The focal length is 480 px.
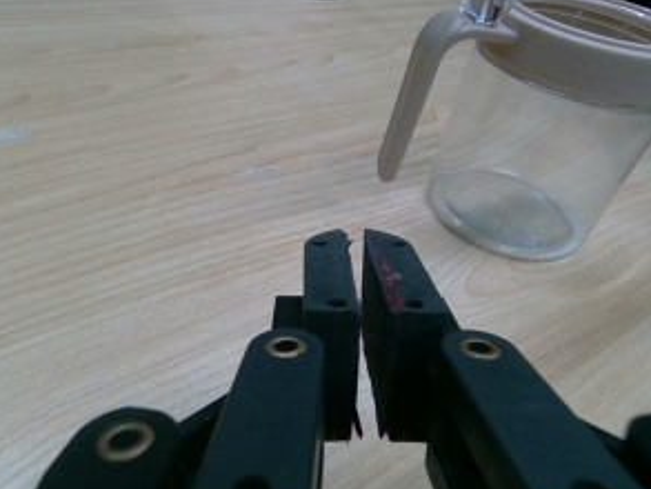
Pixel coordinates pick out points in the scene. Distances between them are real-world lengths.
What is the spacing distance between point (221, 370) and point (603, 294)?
0.535 feet

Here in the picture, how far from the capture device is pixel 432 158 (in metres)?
0.275

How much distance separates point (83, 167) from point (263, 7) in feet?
0.927

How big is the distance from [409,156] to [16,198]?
195 mm

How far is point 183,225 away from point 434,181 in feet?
0.390

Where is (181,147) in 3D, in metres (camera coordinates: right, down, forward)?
(-0.074, -0.050, 0.244)

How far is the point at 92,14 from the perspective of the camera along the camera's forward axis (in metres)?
0.361

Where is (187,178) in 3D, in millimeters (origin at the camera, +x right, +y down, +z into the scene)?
(-65, -31, 226)

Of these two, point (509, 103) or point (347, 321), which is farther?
point (509, 103)

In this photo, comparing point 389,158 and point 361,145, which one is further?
point 361,145

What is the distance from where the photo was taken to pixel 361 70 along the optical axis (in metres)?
0.355

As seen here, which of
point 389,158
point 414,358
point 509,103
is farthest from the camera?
point 389,158

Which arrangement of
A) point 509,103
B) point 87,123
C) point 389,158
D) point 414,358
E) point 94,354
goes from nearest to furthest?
point 414,358, point 94,354, point 509,103, point 389,158, point 87,123

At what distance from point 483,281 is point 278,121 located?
0.149 m

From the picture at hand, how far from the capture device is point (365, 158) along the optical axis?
264mm

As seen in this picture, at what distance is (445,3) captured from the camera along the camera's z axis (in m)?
0.533

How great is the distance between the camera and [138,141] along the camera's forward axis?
243 millimetres

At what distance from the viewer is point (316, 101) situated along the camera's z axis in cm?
30.7

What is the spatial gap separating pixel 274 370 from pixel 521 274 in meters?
0.171

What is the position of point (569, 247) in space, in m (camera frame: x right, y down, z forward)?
(0.109, 0.001, 0.219)

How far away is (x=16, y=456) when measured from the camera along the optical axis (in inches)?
4.89

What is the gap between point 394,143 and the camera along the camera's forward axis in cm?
20.1

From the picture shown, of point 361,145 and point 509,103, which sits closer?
point 509,103
